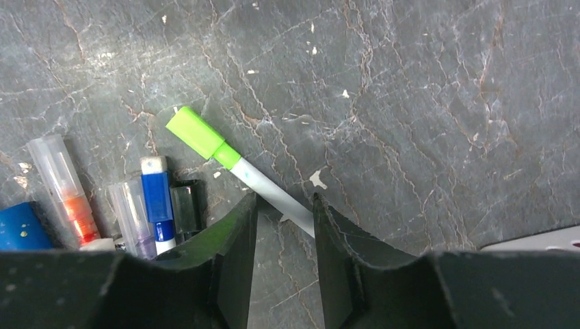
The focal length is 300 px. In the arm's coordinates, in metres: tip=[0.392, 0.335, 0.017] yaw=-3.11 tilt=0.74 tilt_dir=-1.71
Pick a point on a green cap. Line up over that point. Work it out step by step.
Green cap: at (188, 126)
Going straight down, the gripper lands at: (284, 197)
Offset right in the image ≈ -0.045 m
Offset up in the image ≈ 0.036 m
Image right, in the arm's axes = (cos(yaw), sin(yaw)) = (cos(-3.11), sin(-3.11)) = (-1.000, -0.032)
Image up, in the arm's axes = (-sin(yaw), cos(yaw)) = (0.032, -1.000)
Move = offset right * image right + offset up * image up = -0.045 * (-1.000, -0.032) + 0.036 * (0.032, -1.000) = (0.046, -0.035) m
New position = tip + move = (0.392, 0.335) + (0.046, -0.035) = (0.438, 0.300) m
Length of the move = sqrt(0.046^2 + (-0.035)^2) = 0.058 m
Lined up already (within 0.02 m)? 0.058 >= 0.02, so no
